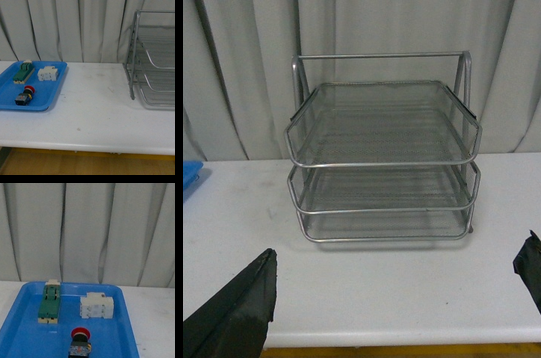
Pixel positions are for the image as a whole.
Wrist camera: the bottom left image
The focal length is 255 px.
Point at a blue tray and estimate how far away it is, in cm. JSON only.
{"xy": [62, 356], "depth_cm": 48.8}
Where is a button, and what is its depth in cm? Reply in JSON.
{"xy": [80, 346], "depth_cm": 46.1}
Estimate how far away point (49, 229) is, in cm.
64.9
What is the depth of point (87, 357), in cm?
45.2
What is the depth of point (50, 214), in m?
0.626
